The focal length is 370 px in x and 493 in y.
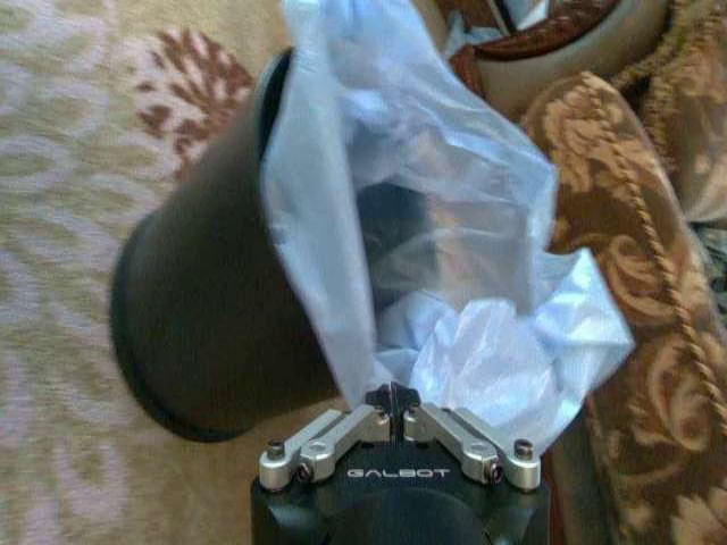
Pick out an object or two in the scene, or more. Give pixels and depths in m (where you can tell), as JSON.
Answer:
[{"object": "trash bin", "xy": [216, 328], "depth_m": 0.276}, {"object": "garbage bag", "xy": [419, 170]}]

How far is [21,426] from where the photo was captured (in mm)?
305

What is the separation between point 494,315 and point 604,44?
0.866m

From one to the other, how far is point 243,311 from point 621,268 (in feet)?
2.204

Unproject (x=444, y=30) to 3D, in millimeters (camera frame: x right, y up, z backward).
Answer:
(308, 749, -1467)

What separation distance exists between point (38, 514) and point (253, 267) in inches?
10.05

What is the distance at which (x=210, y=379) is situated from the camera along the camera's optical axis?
12.15 inches

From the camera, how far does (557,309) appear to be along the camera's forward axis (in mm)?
260

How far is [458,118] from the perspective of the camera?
0.314 metres

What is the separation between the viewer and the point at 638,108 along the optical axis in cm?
81.1

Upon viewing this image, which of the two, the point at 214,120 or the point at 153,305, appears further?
the point at 214,120

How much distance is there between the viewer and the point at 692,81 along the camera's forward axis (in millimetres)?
763

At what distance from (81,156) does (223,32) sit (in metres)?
0.290

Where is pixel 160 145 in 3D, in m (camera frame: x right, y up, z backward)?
(-0.258, 0.126, -0.457)

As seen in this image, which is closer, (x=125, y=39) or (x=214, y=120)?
(x=125, y=39)

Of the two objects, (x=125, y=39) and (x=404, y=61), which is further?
(x=125, y=39)

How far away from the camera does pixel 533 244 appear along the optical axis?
11.81 inches

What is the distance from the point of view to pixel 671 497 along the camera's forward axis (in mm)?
540
